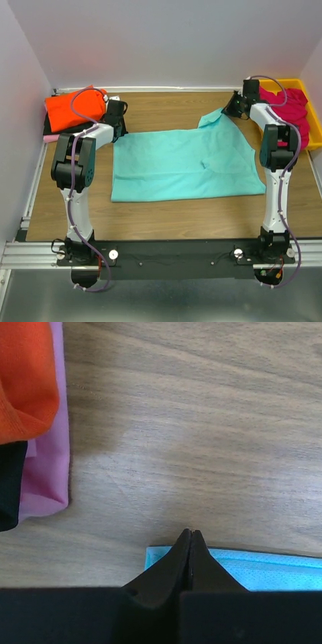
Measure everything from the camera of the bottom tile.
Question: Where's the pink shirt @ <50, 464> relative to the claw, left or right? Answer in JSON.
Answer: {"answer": "left"}

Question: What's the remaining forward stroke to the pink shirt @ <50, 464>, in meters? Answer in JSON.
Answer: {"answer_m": 0.025}

